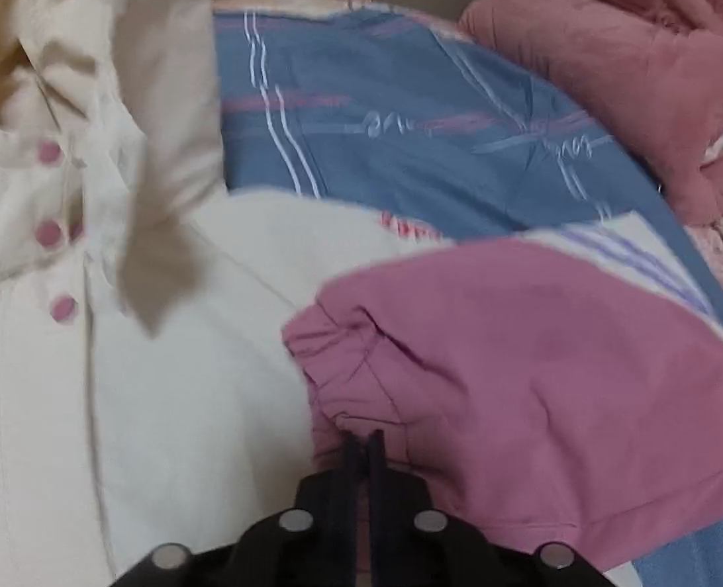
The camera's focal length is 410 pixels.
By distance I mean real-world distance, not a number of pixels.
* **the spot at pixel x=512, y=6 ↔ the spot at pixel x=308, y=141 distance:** 23.5 inches
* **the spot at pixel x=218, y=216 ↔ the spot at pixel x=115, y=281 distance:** 3.3 inches
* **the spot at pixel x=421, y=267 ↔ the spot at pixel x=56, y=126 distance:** 7.2 inches
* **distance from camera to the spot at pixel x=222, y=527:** 4.8 inches
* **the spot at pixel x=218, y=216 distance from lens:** 8.3 inches
